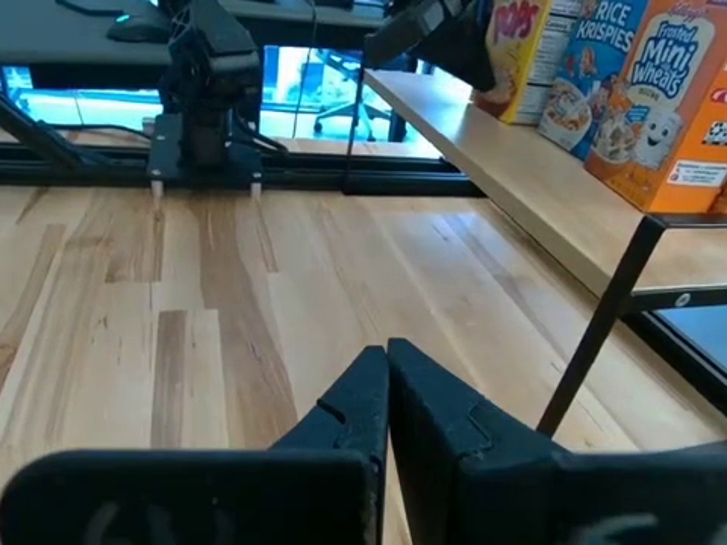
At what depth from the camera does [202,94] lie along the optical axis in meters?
0.49

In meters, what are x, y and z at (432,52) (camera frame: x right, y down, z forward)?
(0.057, -0.182, 0.407)

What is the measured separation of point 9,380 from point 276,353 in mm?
170

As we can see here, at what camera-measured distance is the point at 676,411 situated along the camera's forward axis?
37.4cm

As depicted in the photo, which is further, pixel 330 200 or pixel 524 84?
pixel 330 200

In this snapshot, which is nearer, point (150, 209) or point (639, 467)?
point (639, 467)

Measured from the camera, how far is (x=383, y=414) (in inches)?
2.77

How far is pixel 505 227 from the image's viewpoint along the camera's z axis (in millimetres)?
597

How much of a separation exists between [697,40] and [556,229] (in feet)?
0.42

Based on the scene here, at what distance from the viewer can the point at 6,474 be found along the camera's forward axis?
0.813 feet

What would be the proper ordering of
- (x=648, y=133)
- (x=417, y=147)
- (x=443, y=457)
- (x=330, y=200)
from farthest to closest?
(x=417, y=147)
(x=330, y=200)
(x=648, y=133)
(x=443, y=457)

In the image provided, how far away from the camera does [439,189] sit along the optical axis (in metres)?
0.65

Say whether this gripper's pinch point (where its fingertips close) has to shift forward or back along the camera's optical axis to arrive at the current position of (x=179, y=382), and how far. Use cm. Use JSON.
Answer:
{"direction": "forward", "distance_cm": 21.0}

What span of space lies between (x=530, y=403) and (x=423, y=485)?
1.015 feet

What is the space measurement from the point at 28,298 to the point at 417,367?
378 millimetres

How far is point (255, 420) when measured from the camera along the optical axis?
0.30 meters

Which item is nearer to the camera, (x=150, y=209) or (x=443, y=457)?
(x=443, y=457)

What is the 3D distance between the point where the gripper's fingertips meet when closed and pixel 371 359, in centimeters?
2.0

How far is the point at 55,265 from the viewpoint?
398mm

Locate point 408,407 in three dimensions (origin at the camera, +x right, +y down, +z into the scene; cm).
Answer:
(0.7, 2.2, 8.2)

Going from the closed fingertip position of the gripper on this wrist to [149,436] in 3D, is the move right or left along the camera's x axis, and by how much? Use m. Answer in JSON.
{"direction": "left", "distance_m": 0.132}

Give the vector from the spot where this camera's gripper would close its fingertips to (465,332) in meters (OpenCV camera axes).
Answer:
(0.079, 0.032, 0.304)

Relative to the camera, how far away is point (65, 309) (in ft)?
1.17

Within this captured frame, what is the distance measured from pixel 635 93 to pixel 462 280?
22.5 centimetres

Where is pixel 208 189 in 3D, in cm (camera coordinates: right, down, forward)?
(-17.9, -9.5, 55.6)

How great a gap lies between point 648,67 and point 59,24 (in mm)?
925

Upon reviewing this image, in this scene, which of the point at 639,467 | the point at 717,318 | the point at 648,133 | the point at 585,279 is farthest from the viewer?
the point at 717,318
